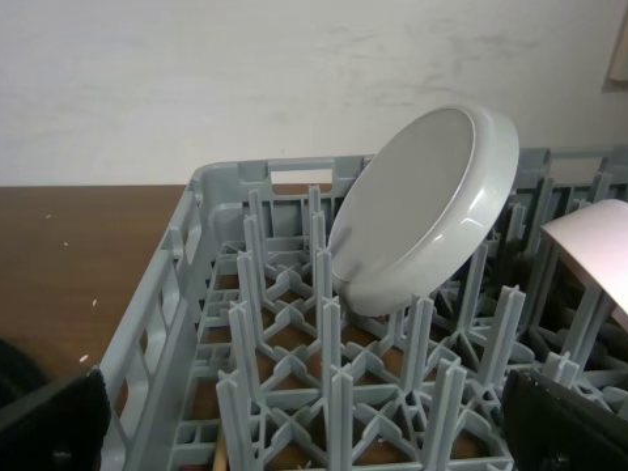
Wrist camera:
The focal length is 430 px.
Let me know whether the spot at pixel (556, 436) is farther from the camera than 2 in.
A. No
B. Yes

B

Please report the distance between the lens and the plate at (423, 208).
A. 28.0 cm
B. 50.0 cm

A

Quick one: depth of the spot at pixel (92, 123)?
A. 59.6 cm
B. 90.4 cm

A

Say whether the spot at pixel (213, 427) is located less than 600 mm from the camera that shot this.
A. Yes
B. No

A

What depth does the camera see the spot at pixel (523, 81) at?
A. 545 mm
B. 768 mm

A

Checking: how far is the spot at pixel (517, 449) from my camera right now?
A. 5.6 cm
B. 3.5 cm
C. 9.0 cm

C

